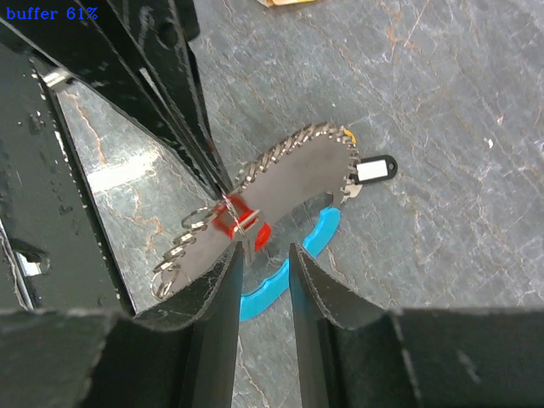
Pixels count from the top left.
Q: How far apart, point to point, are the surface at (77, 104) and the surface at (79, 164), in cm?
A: 5.0
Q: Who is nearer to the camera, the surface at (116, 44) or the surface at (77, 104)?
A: surface at (116, 44)
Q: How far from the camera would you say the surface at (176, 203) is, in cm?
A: 27.3
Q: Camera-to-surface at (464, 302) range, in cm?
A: 29.6
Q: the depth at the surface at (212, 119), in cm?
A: 28.2
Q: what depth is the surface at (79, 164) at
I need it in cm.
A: 26.6
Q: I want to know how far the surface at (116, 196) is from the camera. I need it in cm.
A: 26.8
